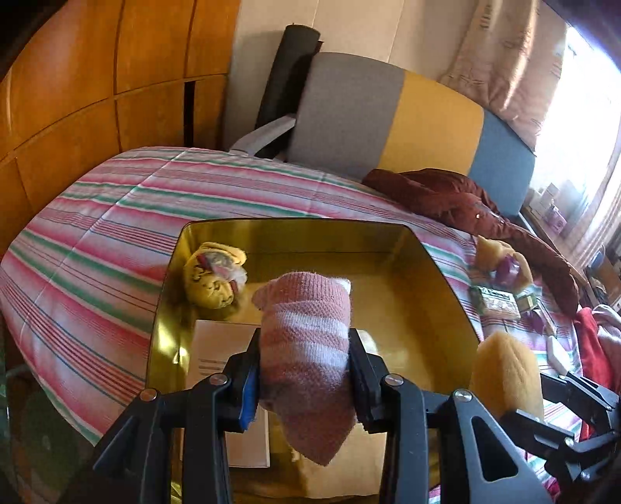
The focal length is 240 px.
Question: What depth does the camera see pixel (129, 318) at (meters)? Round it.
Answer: roughly 0.19 meters

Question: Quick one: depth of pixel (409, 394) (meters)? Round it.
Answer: roughly 0.07 meters

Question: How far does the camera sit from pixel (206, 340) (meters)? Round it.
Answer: roughly 0.12 meters

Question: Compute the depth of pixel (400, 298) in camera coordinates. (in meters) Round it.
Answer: roughly 0.27 meters

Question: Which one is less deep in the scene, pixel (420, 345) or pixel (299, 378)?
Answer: pixel (299, 378)

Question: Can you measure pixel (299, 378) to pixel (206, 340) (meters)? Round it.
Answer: roughly 0.07 meters

